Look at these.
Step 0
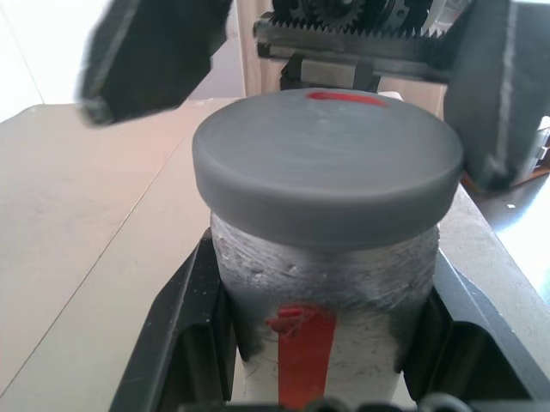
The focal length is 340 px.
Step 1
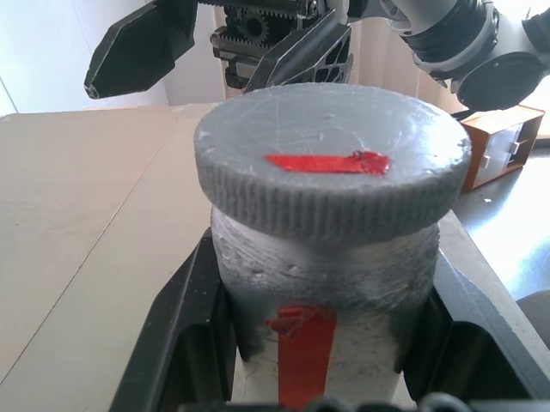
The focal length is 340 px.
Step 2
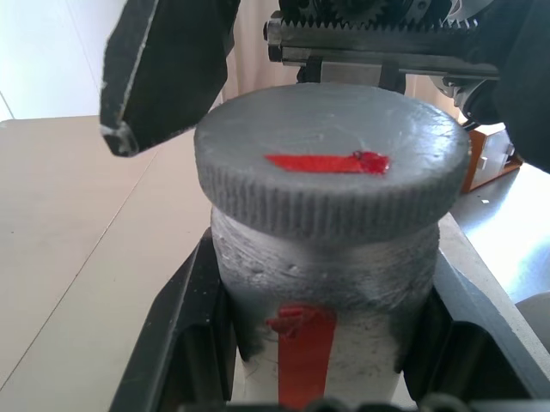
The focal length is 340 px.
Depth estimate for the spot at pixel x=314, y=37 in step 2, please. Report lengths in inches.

3.7

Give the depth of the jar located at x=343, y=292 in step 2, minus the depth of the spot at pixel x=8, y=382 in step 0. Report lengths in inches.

-7.0

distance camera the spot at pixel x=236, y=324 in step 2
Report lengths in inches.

2.8

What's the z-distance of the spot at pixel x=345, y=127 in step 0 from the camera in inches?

2.4

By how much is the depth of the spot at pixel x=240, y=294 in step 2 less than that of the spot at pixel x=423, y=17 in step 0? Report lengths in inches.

1.0

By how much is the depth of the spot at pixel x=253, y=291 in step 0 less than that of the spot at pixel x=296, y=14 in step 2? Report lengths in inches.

1.3

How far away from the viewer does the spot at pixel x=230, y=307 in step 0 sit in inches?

2.7

